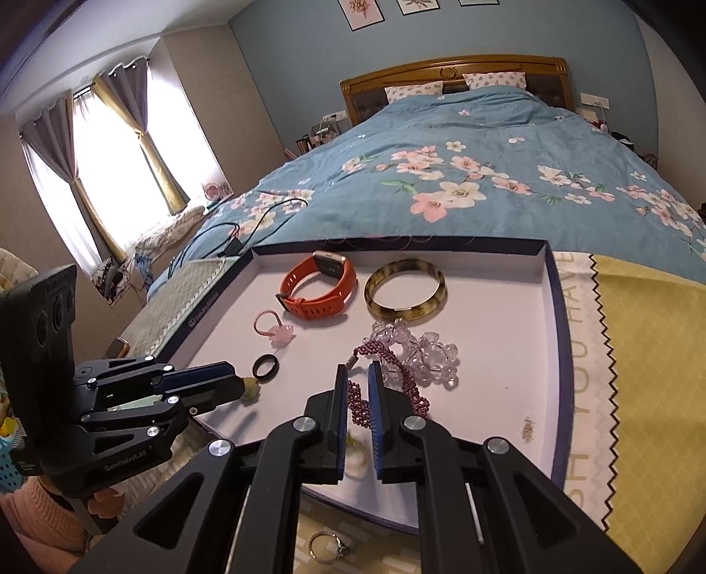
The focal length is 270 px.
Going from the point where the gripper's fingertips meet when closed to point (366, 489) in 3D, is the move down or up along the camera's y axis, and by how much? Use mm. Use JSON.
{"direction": "down", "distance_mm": 57}

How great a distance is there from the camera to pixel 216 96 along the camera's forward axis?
5.547 feet

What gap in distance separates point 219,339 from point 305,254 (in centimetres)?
12.1

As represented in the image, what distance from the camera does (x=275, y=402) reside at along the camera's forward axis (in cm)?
17.2

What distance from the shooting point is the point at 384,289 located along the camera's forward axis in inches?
8.48

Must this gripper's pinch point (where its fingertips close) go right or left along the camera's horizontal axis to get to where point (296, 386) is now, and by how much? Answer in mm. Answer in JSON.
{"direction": "left", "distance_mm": 40}

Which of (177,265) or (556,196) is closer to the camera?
(556,196)

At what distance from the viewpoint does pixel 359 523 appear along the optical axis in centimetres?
10.3

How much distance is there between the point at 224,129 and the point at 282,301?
2.572 m

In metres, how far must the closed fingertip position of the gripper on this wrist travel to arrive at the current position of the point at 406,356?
0.034

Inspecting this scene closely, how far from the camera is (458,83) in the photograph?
1309 millimetres

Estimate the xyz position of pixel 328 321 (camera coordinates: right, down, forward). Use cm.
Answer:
(-2.0, 1.2, 21.1)

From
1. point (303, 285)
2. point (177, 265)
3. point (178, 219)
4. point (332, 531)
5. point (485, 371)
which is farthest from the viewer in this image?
point (178, 219)

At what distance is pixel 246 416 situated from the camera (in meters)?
0.169

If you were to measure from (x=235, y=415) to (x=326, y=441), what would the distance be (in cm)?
13.2

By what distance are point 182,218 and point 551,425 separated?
95.81 inches

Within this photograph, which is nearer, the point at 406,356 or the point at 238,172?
the point at 406,356

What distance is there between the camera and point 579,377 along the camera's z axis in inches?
4.44

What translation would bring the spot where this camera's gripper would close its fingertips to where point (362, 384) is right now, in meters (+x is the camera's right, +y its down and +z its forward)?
(0.004, 0.012, 0.034)

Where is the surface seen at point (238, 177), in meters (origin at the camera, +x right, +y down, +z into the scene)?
(-1.079, -1.196, 2.157)

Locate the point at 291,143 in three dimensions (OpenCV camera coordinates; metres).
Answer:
(-0.670, -1.718, 2.444)

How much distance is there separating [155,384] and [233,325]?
116 mm

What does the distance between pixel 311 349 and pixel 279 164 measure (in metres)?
2.884

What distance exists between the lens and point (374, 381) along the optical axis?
0.108 m

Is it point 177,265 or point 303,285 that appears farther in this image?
point 177,265

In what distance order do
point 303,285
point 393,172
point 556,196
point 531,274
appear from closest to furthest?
1. point 531,274
2. point 303,285
3. point 556,196
4. point 393,172

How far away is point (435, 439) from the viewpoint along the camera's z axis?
69 mm
